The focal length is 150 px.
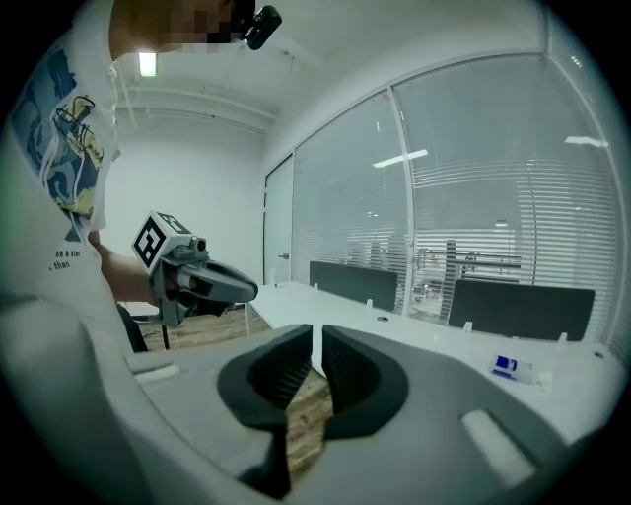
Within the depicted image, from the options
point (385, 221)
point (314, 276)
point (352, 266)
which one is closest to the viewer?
point (385, 221)

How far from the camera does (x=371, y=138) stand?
88.6 cm

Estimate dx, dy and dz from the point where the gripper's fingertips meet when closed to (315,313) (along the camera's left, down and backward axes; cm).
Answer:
(0.4, 31.6, -73.2)

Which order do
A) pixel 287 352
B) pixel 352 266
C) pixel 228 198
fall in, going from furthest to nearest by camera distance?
pixel 228 198 > pixel 352 266 > pixel 287 352

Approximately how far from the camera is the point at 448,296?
585 mm

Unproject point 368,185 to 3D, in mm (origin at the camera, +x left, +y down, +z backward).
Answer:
(-348, -438, -936)

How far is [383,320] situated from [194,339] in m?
2.076

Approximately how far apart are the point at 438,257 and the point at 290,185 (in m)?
1.634

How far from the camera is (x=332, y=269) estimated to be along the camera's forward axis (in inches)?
45.30

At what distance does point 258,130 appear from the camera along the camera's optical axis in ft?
7.654

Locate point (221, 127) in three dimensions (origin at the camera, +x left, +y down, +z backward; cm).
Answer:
(171.7, -221.1, -195.4)

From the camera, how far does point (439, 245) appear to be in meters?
0.633

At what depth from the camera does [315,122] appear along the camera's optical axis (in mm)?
1356

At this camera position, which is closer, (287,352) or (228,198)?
(287,352)

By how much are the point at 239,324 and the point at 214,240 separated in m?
1.335

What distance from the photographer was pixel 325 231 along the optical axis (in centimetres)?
124.9

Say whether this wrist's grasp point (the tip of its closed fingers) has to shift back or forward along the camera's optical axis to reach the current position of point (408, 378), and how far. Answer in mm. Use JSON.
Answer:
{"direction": "back", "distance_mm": 64}

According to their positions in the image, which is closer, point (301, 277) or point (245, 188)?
point (301, 277)

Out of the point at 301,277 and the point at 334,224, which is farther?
the point at 301,277

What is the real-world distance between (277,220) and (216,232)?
3.430 ft

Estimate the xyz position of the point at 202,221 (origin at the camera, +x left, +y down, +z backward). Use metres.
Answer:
(1.753, -0.446, -1.945)

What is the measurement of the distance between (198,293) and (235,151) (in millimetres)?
3015

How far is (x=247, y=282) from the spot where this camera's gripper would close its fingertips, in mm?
137

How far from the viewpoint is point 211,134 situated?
187.1 cm

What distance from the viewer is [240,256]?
2.310m

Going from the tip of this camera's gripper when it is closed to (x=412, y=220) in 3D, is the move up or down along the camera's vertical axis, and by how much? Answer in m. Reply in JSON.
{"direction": "up", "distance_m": 0.216}

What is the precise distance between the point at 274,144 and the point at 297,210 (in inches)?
58.68
